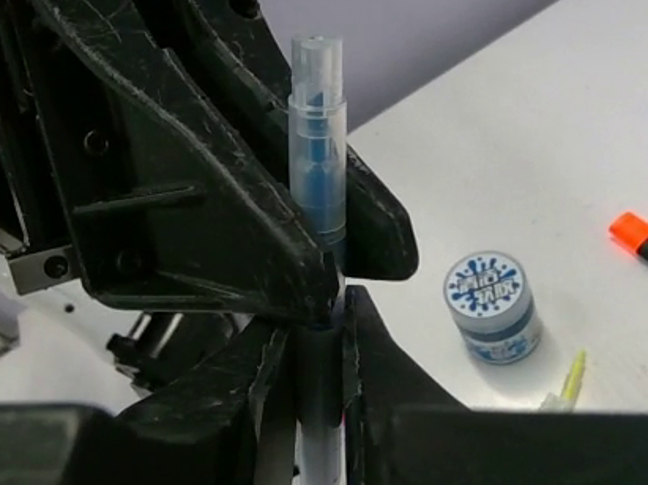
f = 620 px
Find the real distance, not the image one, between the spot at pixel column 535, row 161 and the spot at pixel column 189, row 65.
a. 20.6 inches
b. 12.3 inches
a. 20.6 inches
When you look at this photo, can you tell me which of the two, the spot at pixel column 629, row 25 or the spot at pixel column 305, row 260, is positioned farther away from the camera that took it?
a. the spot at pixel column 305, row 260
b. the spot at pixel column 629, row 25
b. the spot at pixel column 629, row 25
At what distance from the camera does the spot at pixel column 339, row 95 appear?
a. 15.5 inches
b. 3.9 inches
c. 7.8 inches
b. 3.9 inches
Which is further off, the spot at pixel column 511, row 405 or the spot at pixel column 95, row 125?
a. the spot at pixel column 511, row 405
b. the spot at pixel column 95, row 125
a. the spot at pixel column 511, row 405
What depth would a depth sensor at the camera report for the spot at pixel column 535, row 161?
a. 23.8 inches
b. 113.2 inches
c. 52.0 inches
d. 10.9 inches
a. 23.8 inches
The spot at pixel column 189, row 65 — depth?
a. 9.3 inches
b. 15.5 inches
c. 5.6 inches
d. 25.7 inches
c. 5.6 inches
